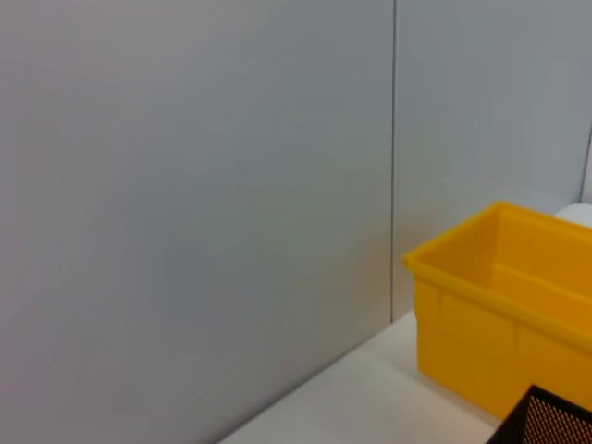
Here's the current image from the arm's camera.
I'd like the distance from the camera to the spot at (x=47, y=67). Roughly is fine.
Depth: 29 centimetres.
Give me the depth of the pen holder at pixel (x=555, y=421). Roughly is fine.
Somewhere near 33 centimetres.
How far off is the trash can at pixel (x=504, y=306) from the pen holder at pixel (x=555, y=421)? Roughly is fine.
About 8 centimetres apart.
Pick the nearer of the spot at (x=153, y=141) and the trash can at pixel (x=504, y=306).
Going with the spot at (x=153, y=141).
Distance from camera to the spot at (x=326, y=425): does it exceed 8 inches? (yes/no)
yes
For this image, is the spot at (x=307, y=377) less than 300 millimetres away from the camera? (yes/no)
no
